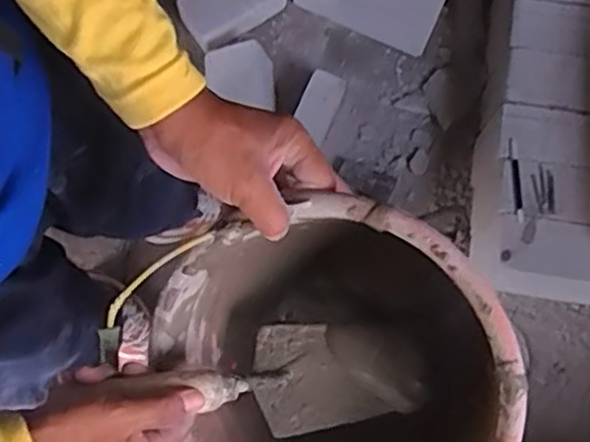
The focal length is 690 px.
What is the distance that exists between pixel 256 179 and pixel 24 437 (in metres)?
0.224

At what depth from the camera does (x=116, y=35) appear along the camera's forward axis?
1.414 ft

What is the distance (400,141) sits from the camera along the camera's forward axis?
1415 millimetres

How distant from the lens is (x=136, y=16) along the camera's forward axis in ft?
1.410

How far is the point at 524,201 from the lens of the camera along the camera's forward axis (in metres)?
1.171

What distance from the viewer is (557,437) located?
126.0cm

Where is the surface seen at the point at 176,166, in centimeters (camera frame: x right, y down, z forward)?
(-8.0, -3.7, 47.6)

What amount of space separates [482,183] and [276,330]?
74.0 cm

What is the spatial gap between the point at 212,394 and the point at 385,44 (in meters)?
1.074

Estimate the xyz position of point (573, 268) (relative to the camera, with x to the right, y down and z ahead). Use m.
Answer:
(0.470, 0.080, 1.156)

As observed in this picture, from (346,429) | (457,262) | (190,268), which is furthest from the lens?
(346,429)

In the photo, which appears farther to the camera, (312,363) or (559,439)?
(559,439)

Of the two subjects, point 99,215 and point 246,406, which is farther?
point 99,215

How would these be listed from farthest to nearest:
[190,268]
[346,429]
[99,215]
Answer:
[99,215] > [346,429] > [190,268]

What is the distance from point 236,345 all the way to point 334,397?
110 mm

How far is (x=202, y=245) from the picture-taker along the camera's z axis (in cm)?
52.0

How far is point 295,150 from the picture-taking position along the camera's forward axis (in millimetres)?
485

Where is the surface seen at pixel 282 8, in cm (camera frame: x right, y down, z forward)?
(-2.5, -42.5, 142.5)

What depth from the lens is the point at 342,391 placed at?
0.562 metres

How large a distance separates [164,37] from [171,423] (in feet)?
0.883

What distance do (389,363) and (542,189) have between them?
737mm

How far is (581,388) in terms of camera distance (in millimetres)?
1295

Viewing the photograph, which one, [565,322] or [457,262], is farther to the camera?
[565,322]
